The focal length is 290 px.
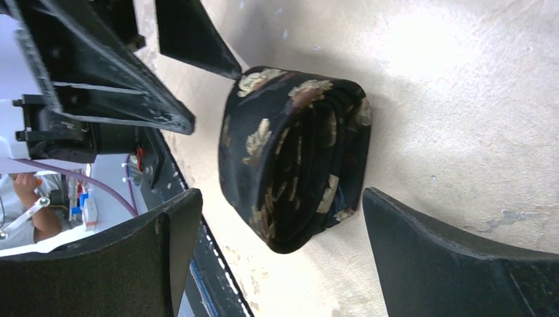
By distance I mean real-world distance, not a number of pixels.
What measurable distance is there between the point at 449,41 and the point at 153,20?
0.42 m

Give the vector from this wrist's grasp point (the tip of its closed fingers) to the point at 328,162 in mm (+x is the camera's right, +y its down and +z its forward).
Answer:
(28, -16, 27)

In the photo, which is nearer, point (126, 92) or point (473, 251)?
point (473, 251)

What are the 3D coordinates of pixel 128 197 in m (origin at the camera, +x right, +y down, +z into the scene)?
(-0.307, 0.067, 0.557)

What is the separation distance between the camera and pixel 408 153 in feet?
0.53

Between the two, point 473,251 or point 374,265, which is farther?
point 374,265

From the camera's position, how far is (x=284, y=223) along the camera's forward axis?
177 millimetres

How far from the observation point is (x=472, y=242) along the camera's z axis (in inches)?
2.99

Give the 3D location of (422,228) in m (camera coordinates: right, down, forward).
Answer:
(0.043, 0.020, 0.089)

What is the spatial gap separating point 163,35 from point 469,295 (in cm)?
26.3

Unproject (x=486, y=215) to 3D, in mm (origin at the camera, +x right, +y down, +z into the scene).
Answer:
(96, 25, 135)

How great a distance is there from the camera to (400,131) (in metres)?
0.16

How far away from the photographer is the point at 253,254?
0.915 feet

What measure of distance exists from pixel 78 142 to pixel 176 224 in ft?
1.23

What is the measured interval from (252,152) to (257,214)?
0.03 m

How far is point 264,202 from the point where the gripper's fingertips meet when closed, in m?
0.01

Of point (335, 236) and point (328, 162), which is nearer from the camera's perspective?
point (328, 162)

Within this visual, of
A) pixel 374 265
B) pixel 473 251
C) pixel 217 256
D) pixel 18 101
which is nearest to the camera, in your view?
pixel 473 251

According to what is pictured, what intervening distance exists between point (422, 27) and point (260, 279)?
24.0 centimetres

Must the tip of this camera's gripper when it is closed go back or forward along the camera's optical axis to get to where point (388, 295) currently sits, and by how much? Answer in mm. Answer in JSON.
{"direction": "back", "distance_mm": 35}

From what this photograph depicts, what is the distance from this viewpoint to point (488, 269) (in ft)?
0.19

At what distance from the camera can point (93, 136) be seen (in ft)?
1.35

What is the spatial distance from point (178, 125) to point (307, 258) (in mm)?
138

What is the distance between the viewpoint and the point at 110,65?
15.8 cm

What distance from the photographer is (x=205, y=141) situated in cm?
33.4

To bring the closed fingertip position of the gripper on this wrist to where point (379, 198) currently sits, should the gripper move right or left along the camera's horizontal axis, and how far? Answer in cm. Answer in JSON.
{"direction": "right", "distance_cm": 4.3}

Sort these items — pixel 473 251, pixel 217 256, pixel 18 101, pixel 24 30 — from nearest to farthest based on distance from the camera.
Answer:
pixel 473 251 < pixel 24 30 < pixel 217 256 < pixel 18 101
